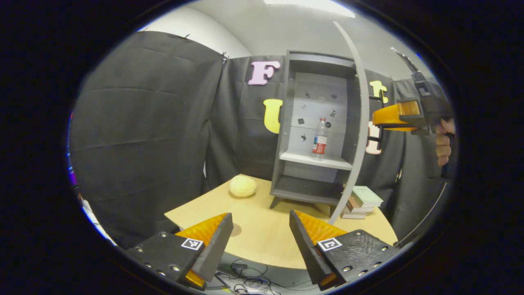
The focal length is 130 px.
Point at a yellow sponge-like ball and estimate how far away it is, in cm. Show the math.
Position in the image: (242, 184)
Edges: (229, 183), (255, 189)
Size in the image = sqrt((255 - 229)^2 + (189 - 183)^2) = 27 px
True size ≈ 16.7 cm
Depth = focal length * true size / size in the image = 130 * 16.7 / 27 = 80.4 cm
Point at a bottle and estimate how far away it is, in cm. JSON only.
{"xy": [321, 133], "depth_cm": 58.6}
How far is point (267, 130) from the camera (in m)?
1.05
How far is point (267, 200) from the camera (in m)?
0.78
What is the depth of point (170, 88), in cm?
73.7
